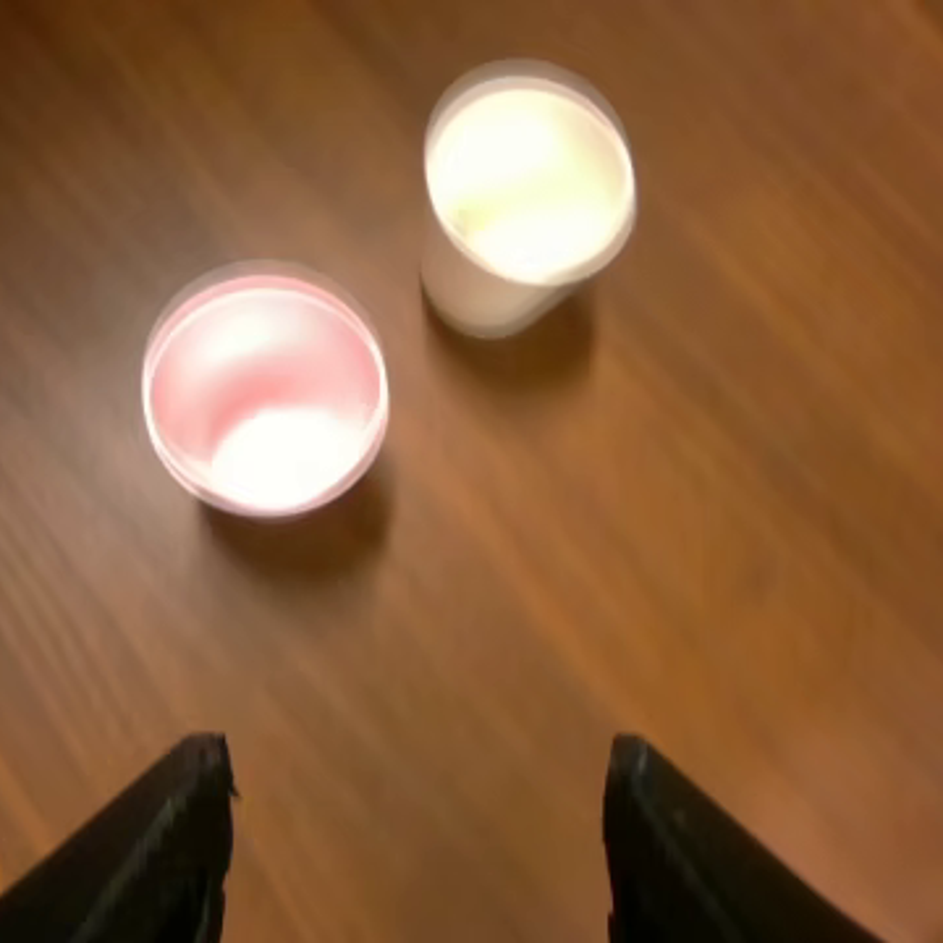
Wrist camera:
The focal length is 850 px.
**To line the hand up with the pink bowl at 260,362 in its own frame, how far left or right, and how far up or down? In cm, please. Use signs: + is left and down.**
[6.4, 3.6]

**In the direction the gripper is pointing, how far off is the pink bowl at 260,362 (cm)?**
24.9

